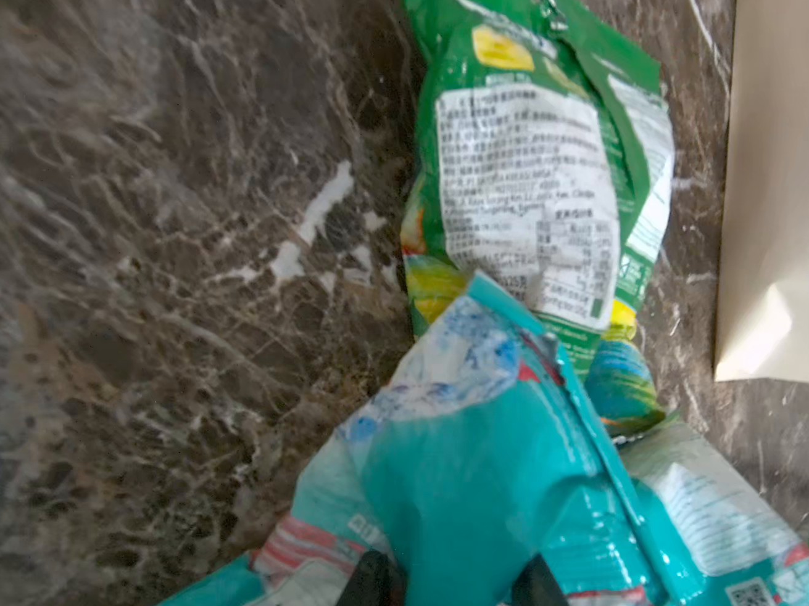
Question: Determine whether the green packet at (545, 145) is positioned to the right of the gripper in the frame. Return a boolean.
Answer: True

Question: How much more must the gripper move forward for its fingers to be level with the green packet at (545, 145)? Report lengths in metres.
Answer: 0.057m.

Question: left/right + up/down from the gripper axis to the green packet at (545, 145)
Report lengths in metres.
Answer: 0.026m right, 0.081m up.

